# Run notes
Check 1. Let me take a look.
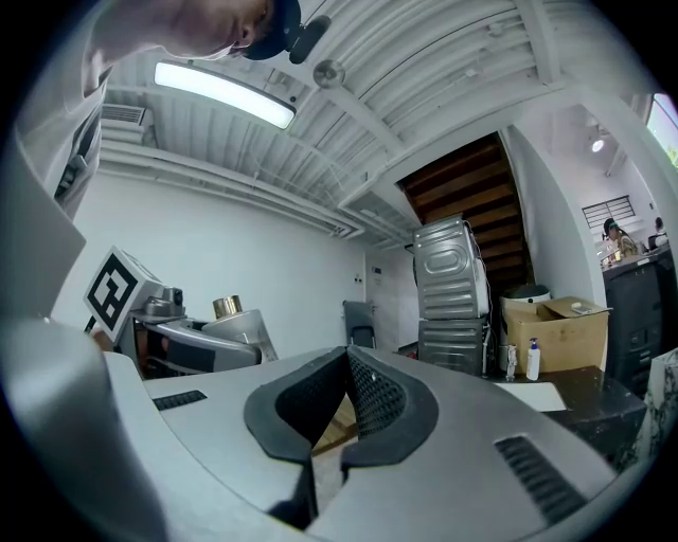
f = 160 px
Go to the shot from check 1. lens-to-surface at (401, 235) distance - 288 cm.
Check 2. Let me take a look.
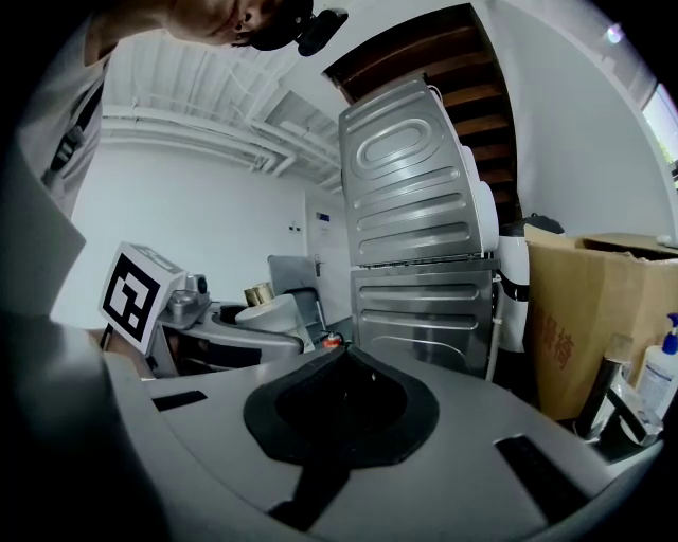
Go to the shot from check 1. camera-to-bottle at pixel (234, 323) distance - 13 cm.
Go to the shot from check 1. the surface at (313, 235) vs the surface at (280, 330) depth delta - 65 cm.
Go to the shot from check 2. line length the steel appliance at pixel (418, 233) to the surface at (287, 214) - 192 cm.
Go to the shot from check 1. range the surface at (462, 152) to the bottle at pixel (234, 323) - 213 cm.
